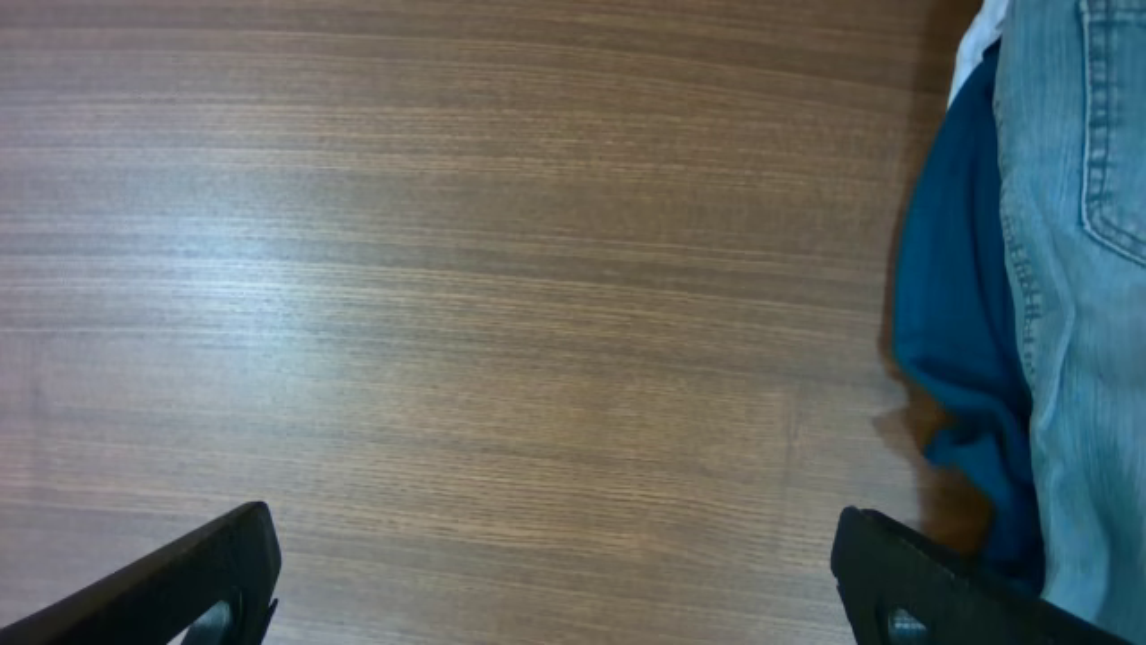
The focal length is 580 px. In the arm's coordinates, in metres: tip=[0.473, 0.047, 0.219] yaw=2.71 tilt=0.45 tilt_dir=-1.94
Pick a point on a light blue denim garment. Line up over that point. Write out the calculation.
Light blue denim garment: pixel (1071, 56)
Where the gripper would land: (581, 394)
Offset right in the picture ≈ 0.226 m
Offset up in the picture ≈ 0.162 m
Picture right, in the arm's axes = (cos(yaw), sin(yaw)) = (cos(2.71), sin(2.71)) = (-0.908, 0.418)
Picture up, in the arm's axes = (-sin(yaw), cos(yaw)) = (-0.418, -0.908)
Move = offset right * picture right + offset up * picture up = 0.226 * (-0.908, 0.418) + 0.162 * (-0.418, -0.908) = (-0.273, -0.053) m
Target = tip + move = (0.473, 0.047) + (-0.273, -0.053) = (0.200, -0.006) m
Length of the move = sqrt((-0.273)^2 + (-0.053)^2) = 0.278 m
Lined up to begin with (within 0.02 m)? 0.278 >= 0.02, so no
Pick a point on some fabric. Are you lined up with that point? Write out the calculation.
Fabric: pixel (953, 337)
Where the gripper would land: (581, 394)
Offset right in the picture ≈ 0.190 m
Offset up in the picture ≈ 0.032 m
Picture right, in the arm's axes = (cos(yaw), sin(yaw)) = (cos(2.71), sin(2.71)) = (-0.908, 0.418)
Picture up, in the arm's axes = (-sin(yaw), cos(yaw)) = (-0.418, -0.908)
Move = offset right * picture right + offset up * picture up = 0.190 * (-0.908, 0.418) + 0.032 * (-0.418, -0.908) = (-0.186, 0.050) m
Target = tip + move = (0.473, 0.047) + (-0.186, 0.050) = (0.287, 0.097) m
Length of the move = sqrt((-0.186)^2 + 0.050^2) = 0.193 m
Lined up (within 0.02 m)? 0.193 >= 0.02, so no
